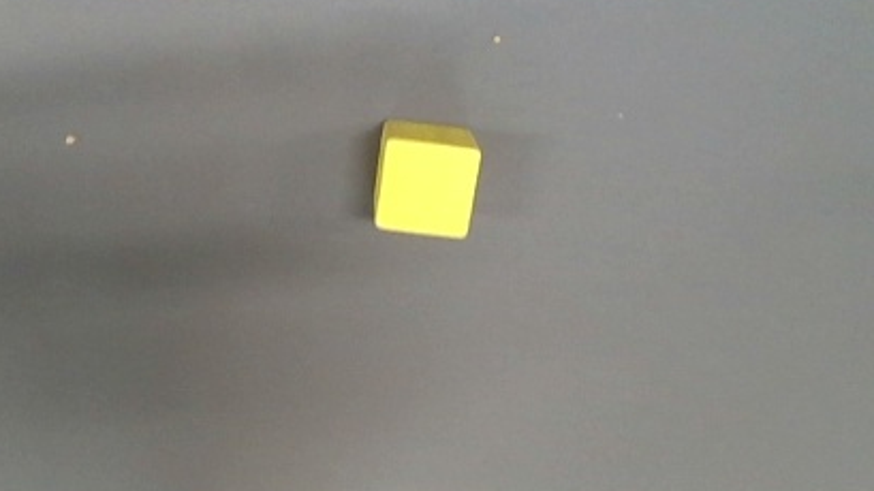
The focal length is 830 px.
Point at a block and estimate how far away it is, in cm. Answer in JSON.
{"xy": [426, 182], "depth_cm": 43.2}
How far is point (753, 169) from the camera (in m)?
0.470
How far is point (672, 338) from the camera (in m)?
0.509
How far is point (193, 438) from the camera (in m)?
0.548
